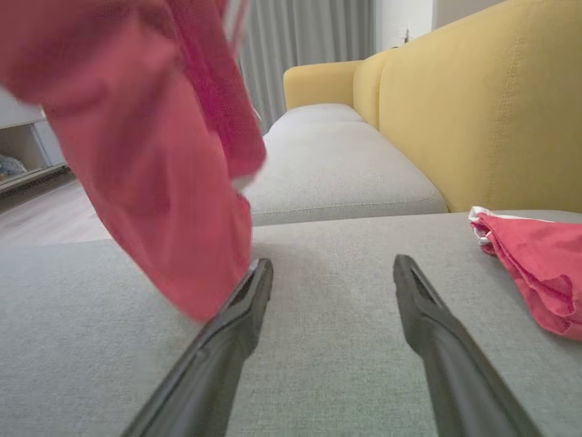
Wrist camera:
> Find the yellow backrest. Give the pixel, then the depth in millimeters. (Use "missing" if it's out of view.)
(516, 103), 448 mm
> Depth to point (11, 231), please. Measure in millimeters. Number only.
1743
